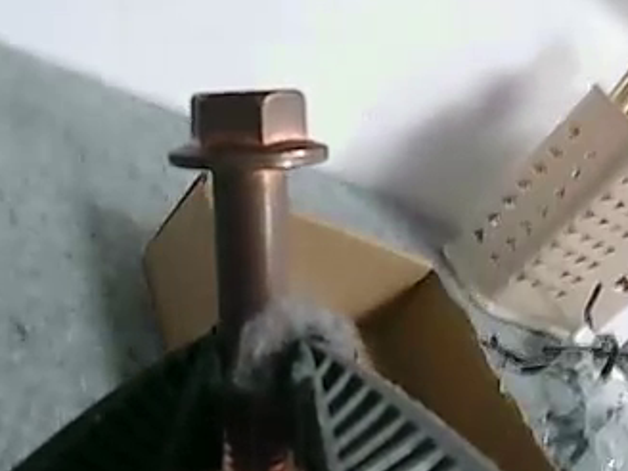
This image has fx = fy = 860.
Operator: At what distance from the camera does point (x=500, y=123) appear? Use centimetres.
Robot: 64.8 cm
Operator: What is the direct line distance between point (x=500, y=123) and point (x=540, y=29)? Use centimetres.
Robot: 7.7 cm
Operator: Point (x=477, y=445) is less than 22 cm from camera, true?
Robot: no
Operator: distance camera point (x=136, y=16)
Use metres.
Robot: 0.474 m
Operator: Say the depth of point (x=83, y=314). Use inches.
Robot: 12.8 in
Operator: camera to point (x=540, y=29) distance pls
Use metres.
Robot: 0.600 m
